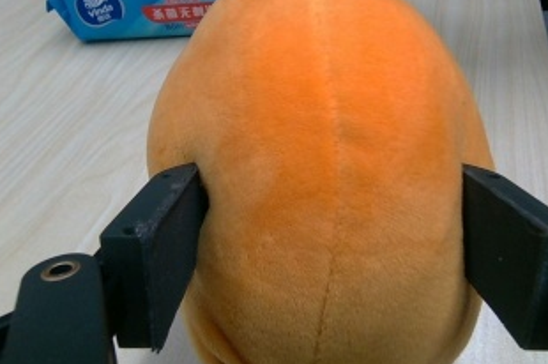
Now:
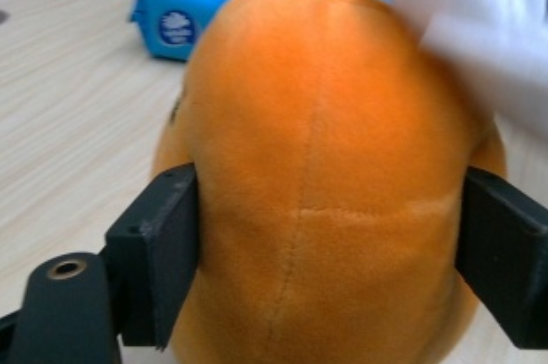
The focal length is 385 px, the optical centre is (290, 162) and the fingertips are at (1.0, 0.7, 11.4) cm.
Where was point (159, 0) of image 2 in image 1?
out of view
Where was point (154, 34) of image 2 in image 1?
[77, 17]
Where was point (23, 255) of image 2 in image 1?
out of view
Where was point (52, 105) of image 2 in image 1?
out of view
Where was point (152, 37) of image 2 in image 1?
[77, 22]
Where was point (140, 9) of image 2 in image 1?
out of view
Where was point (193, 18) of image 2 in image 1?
out of view
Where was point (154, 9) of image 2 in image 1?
out of view
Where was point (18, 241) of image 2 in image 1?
out of view
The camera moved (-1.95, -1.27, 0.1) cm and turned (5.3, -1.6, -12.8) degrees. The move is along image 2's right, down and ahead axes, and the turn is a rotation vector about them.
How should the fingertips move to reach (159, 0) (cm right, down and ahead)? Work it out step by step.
Same point in image 1: out of view, so can't triangulate
Depth by eye ≈ 28.0 cm
Right of the camera = (x - centre x) × depth / focal length = (159 - 290) × 28.0 / 385 = -9.5 cm
Down from the camera = (y - centre y) × depth / focal length = (0 - 162) × 28.0 / 385 = -11.8 cm
From the fingertips = (right, down, depth) - fingertips = (-9.5, -11.8, 28.0) - (1.0, 0.7, 11.4) = (-10.5, -12.5, 16.6) cm
Between the fingers? no
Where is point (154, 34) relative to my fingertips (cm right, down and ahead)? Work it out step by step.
Same point in image 1: (77, 17)
Lens distortion: small
With the camera's turn undone = (77, 17) rotated by (-5.3, 1.6, 12.8) degrees = (129, 18)
Disparity in x = 129 - 154 = -25 px
Pixels from centre = 129 - 290 = -161 px
Depth = (focal length × move right - pixels from centre × move ahead) / disparity = (385 × (-1.95) - (-161) × 0.1) / (-25) = (-750.75 - (-16.1)) / (-25) = -734.65 / (-25) = 29.4 cm
Right of the camera = (x - centre x) × depth / focal length = (154 - 290) × 29.4 / 385 = -10.4 cm
Down from the camera = (y - centre y) × depth / focal length = (34 - 162) × 29.4 / 385 = -9.8 cm
From the fingertips = (right, down, depth) - fingertips = (-10.4, -9.8, 29.4) - (1.0, 0.7, 11.4) = (-11.4, -10.5, 18.0) cm
Between the fingers? no
